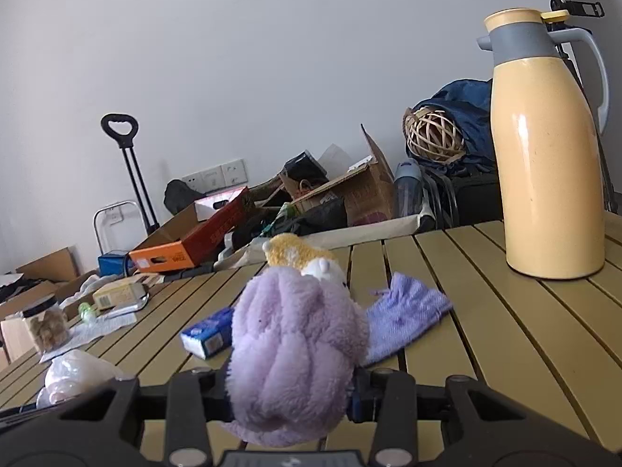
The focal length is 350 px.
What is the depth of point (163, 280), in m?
0.858
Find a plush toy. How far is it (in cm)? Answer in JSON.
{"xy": [285, 250], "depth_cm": 45.7}
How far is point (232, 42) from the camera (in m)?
1.080
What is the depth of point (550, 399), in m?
0.180
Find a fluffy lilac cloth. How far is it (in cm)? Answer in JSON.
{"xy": [298, 329], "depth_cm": 10.5}
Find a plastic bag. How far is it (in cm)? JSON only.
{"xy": [75, 372], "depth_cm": 18.1}
